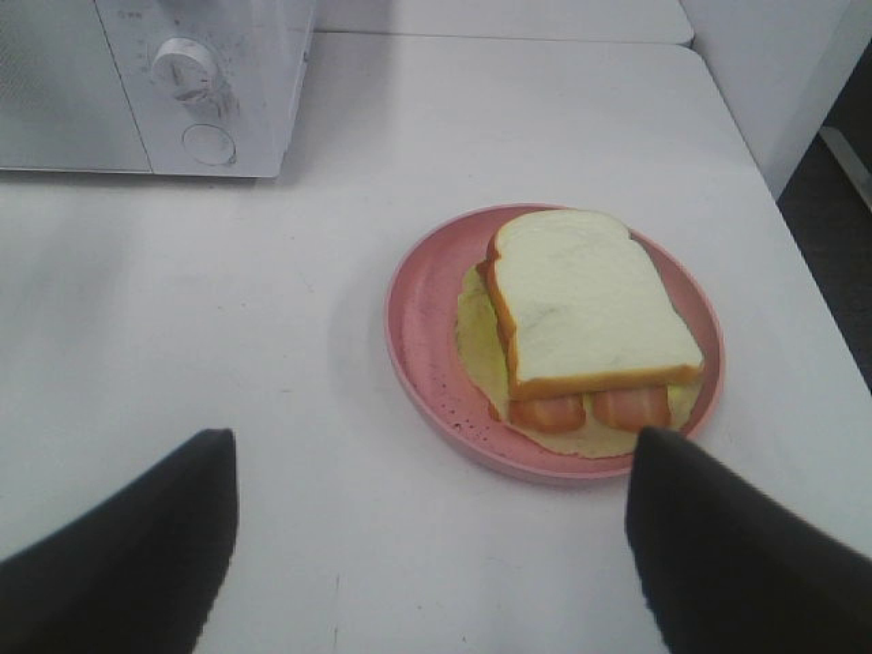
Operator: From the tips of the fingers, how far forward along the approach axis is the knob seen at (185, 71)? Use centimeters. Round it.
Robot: About 35 centimeters.
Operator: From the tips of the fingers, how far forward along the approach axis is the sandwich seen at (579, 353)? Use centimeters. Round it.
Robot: About 24 centimeters.
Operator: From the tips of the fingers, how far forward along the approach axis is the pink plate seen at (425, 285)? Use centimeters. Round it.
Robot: About 33 centimeters.
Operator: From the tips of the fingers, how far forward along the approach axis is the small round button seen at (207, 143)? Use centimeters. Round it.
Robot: About 40 centimeters.
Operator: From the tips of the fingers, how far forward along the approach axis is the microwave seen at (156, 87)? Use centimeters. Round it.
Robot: About 38 centimeters.
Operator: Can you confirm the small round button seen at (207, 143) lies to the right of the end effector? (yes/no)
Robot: No.
